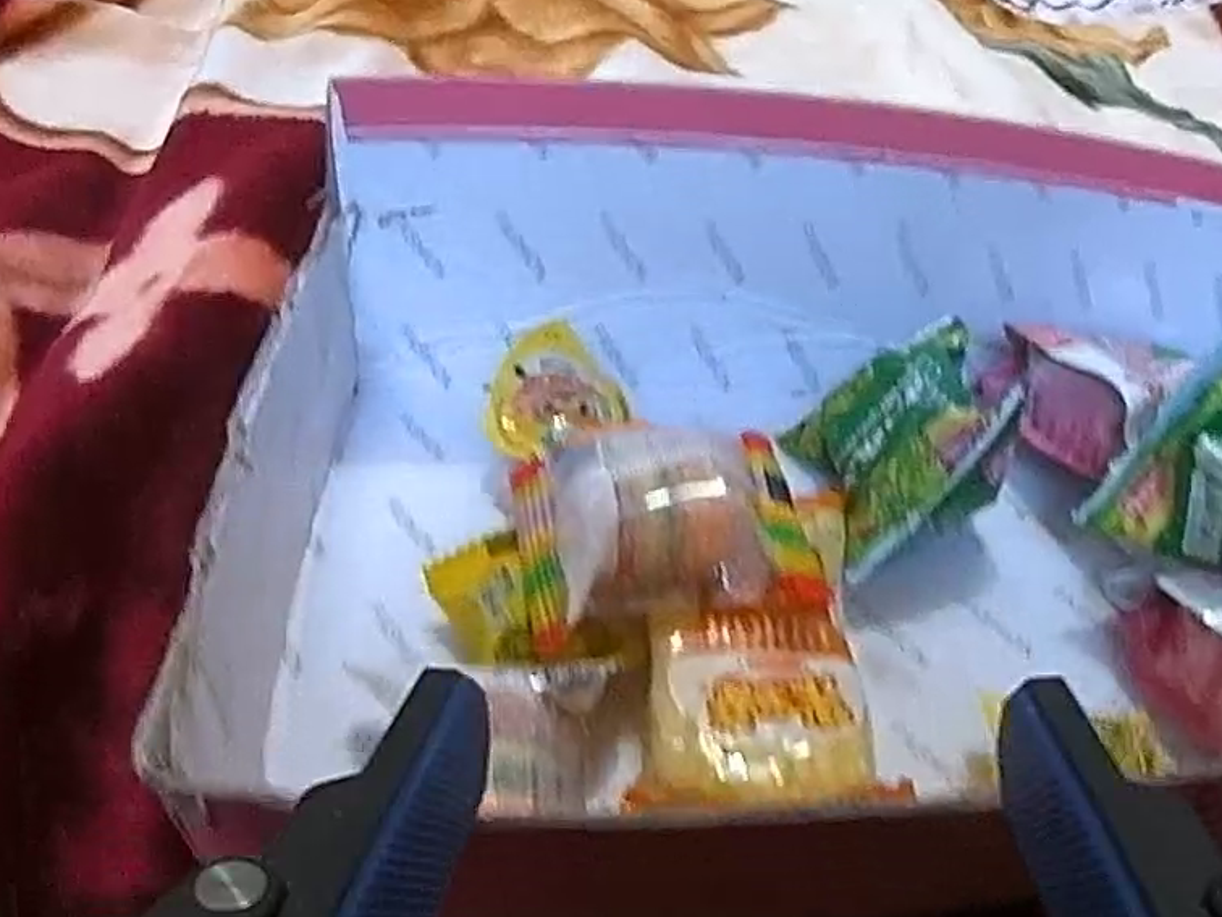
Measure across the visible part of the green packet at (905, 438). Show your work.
Physical size ≈ 4.4 cm
Edges: (861, 366), (955, 521)
Size in the image = √((955 − 861)² + (521 − 366)²) = 181 px
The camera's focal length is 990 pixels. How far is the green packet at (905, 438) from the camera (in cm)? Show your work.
Depth = focal length × physical size ÷ size in the image = 990 × 4.4 ÷ 181 = 24.1 cm
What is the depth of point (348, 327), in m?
0.247
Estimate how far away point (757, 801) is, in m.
0.155
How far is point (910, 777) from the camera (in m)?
0.184
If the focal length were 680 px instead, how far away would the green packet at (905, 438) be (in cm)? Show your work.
Depth = focal length × physical size ÷ size in the image = 680 × 4.4 ÷ 181 = 16.5 cm
